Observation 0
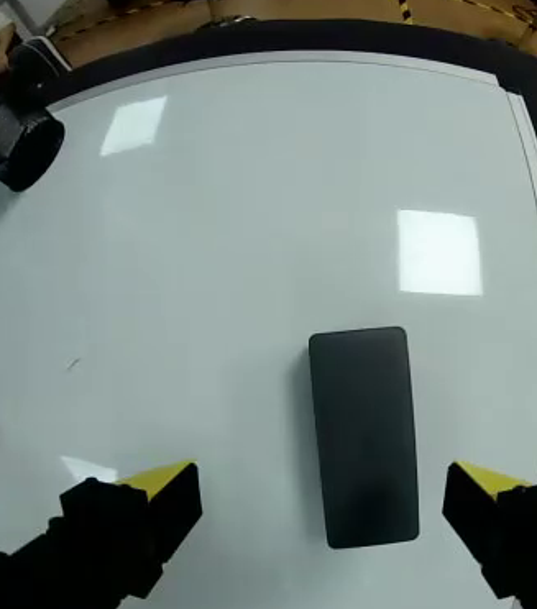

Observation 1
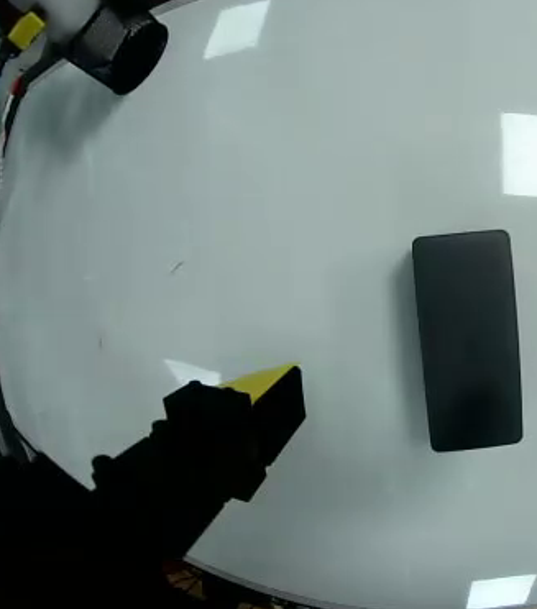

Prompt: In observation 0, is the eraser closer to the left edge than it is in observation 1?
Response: yes

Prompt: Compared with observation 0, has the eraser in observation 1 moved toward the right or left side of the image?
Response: right

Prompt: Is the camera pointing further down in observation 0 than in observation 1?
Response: no

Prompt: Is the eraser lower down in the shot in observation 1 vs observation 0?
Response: no

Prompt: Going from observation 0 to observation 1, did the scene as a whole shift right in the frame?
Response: yes

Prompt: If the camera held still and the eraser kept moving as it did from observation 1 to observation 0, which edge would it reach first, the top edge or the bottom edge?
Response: the bottom edge

